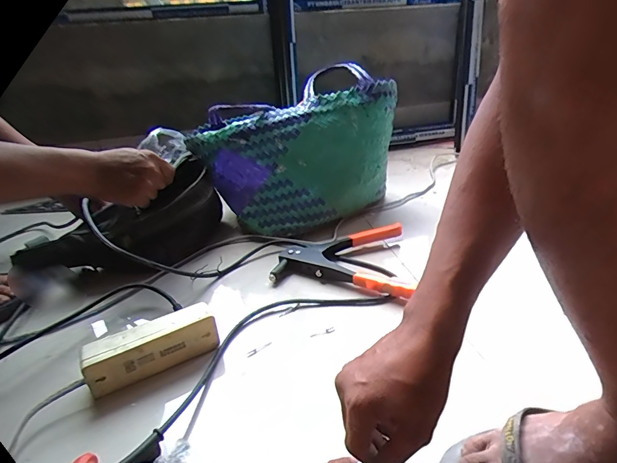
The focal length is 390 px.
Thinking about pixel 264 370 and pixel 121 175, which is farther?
pixel 121 175

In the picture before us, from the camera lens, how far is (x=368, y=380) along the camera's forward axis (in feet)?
1.06

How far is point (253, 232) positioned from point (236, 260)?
0.08 meters

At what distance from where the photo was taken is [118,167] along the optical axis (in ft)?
1.91

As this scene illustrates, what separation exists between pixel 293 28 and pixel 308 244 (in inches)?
26.15

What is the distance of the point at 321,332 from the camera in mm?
553

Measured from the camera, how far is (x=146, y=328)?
492mm

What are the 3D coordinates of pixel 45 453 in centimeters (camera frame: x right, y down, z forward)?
(-28.3, 23.9, 42.4)

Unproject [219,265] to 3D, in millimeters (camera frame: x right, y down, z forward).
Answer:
(-155, 59, 690)

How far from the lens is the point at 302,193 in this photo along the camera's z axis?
2.536ft

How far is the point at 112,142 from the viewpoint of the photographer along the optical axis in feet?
4.00

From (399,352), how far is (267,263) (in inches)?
16.98

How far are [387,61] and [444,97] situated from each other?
244 millimetres

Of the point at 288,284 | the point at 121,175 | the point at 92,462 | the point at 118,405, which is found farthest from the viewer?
the point at 288,284

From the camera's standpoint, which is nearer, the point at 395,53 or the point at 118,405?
the point at 118,405

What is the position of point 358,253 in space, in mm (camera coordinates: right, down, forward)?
(95, 41, 738)

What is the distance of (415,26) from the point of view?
1.26 meters

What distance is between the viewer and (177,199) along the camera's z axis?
2.348 ft

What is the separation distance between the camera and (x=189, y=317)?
1.662 feet

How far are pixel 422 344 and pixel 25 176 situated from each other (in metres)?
0.52

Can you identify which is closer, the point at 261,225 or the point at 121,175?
the point at 121,175

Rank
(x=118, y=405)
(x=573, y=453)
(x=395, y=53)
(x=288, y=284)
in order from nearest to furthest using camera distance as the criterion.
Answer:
(x=573, y=453) < (x=118, y=405) < (x=288, y=284) < (x=395, y=53)

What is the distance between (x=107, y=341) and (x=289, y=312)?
0.24 meters
